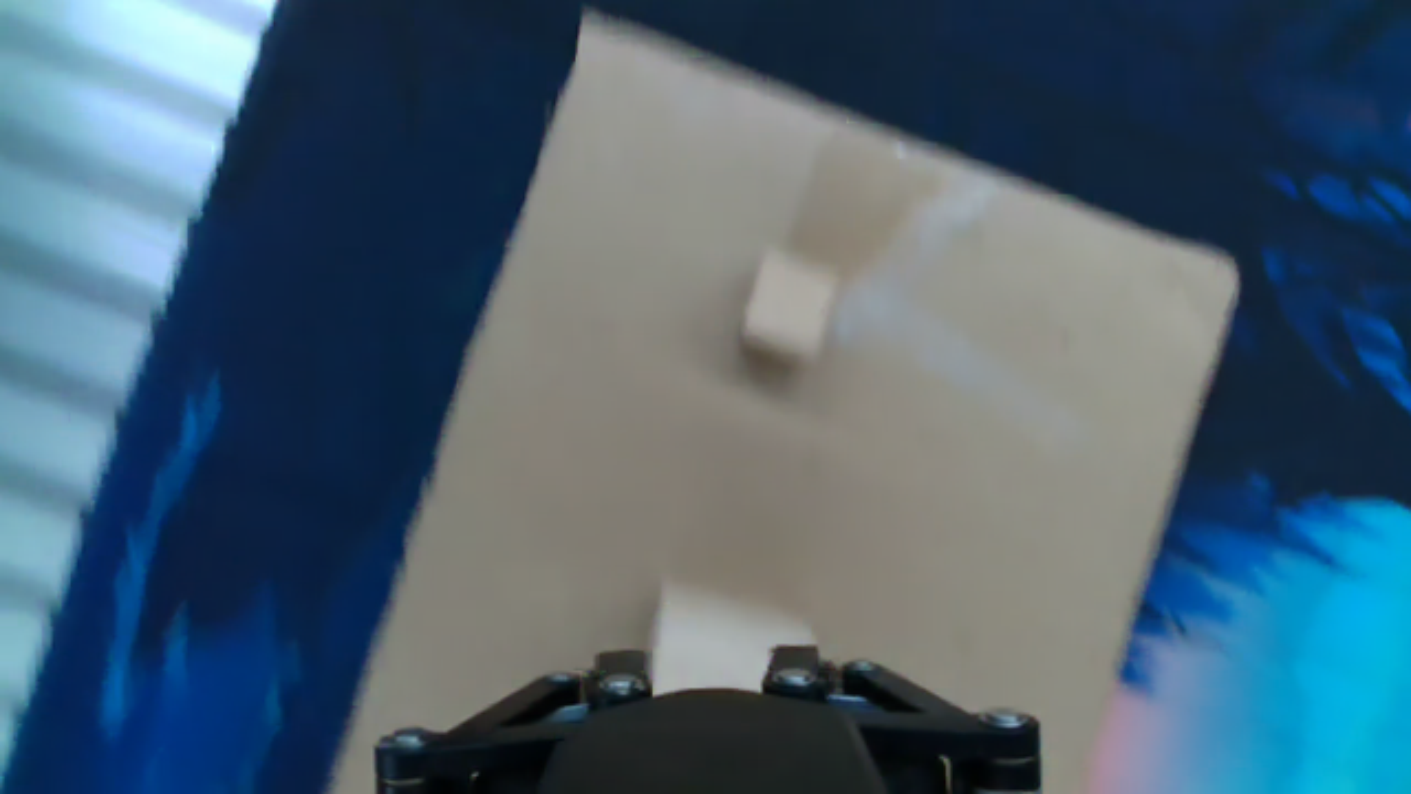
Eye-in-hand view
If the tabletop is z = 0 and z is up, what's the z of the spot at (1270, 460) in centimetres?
roughly 0.0 centimeters
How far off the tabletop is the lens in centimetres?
roughly 41.5 centimeters
